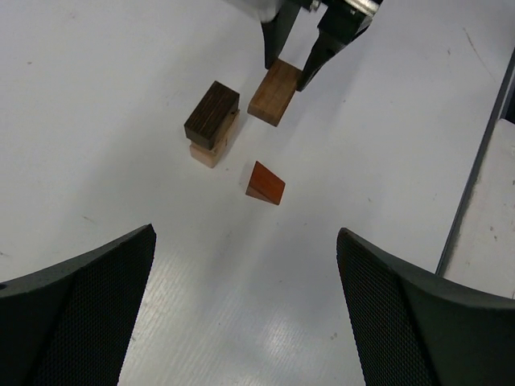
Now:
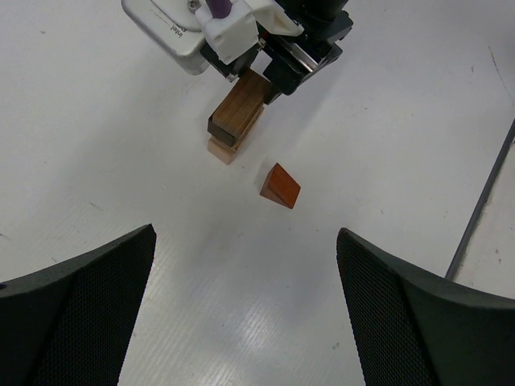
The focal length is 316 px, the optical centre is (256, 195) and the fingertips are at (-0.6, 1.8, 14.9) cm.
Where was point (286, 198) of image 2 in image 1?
[271, 195]
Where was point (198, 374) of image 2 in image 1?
[198, 373]
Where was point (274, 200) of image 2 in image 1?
[260, 198]
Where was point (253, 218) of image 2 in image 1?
[240, 217]
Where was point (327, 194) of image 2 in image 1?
[313, 187]
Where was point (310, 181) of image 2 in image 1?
[294, 176]
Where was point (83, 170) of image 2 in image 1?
[74, 185]
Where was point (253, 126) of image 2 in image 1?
[230, 129]
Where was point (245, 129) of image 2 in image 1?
[217, 130]
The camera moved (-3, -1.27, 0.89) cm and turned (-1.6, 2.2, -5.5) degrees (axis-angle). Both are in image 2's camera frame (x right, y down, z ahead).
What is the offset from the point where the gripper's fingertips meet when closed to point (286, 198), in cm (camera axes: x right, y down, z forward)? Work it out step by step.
In image 1: (271, 195)
Lens distortion: small
Corrected for the turn = (271, 195) rotated by (1.6, -2.2, 5.5) degrees = (259, 187)
Disparity in x = 259 - 286 = -27 px
Pixels from centre = 259 - 256 = 3 px
Depth = (focal length * move right - pixels from centre * move ahead) / disparity = (316 * (-3) - 3 * 0.89) / (-27) = (-948 - 2.67) / (-27) = -950.67 / (-27) = 35.2 cm
Right of the camera = (x - centre x) * depth / focal length = (286 - 256) * 35.2 / 316 = 3.3 cm
Down from the camera = (y - centre y) * depth / focal length = (198 - 195) * 35.2 / 316 = 0.3 cm
Offset = (right, down, depth) - fingertips = (3.3, 0.3, 35.2) - (-0.6, 1.8, 14.9) = (3.9, -1.5, 20.3) cm
Would the fingertips close on that exact spot? no
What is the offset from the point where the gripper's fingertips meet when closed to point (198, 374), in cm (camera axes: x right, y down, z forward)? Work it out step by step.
In image 1: (198, 373)
Lens distortion: small
Corrected for the turn = (198, 373) rotated by (1.6, -2.2, 5.5) degrees = (170, 356)
Disparity in x = 170 - 198 = -28 px
Pixels from centre = 170 - 256 = -86 px
Depth = (focal length * move right - pixels from centre * move ahead) / disparity = (316 * (-3) - (-86) * 0.89) / (-28) = (-948 - (-76.54)) / (-28) = -871.46 / (-28) = 31.1 cm
Right of the camera ≈ -5.8 cm
Down from the camera ≈ 17.9 cm
Offset = (right, down, depth) - fingertips = (-5.8, 17.9, 31.1) - (-0.6, 1.8, 14.9) = (-5.2, 16.1, 16.2) cm
Would the fingertips close on that exact spot? no
